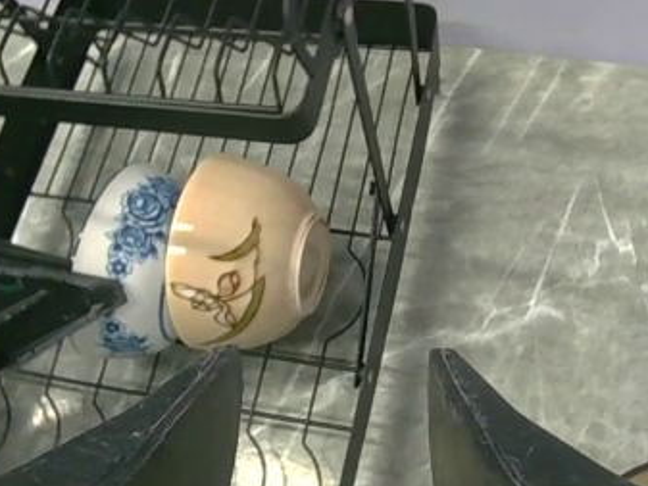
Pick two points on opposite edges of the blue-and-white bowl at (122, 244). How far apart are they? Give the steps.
Physical size: about 10.5 cm
Edge pixels: (123, 357), (128, 169)
Size in pixels = sqrt((128 - 123)^2 + (357 - 169)^2) = 188 px
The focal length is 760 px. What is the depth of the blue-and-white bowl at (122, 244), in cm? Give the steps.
Depth = focal length * physical size / size in pixels = 760 * 10.5 / 188 = 42.4 cm
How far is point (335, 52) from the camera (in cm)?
28.6
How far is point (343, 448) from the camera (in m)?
0.466
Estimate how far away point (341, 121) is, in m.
0.556
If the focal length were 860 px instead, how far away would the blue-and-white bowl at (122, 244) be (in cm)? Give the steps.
Depth = focal length * physical size / size in pixels = 860 * 10.5 / 188 = 48.0 cm
